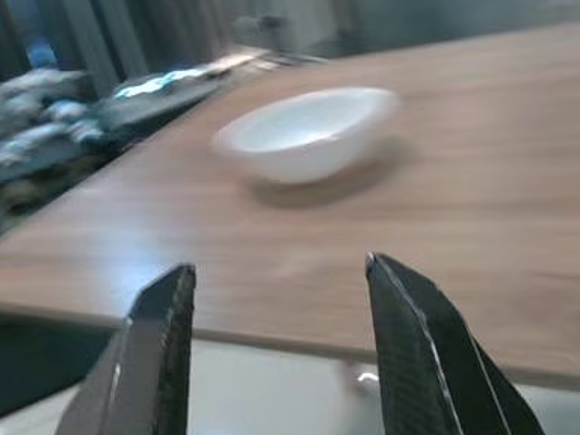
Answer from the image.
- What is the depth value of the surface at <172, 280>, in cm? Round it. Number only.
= 12
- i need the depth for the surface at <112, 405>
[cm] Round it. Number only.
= 7
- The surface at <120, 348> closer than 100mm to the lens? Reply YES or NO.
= YES
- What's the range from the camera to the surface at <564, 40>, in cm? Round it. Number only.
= 86
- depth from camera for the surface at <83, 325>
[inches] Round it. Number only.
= 17
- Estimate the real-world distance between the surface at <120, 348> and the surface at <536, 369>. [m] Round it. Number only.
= 0.24
